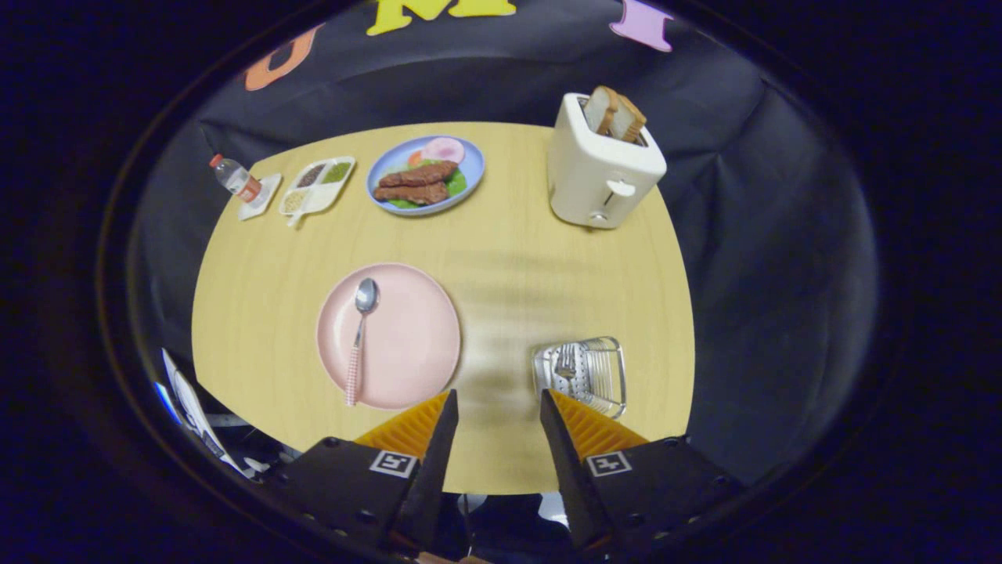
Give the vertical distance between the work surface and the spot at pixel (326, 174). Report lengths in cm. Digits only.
2.8
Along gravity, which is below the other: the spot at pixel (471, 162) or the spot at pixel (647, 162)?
spot at pixel (471, 162)
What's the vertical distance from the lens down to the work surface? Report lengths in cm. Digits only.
32.7
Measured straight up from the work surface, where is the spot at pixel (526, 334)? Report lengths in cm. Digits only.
0.0
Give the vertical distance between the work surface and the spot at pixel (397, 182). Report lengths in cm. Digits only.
4.2
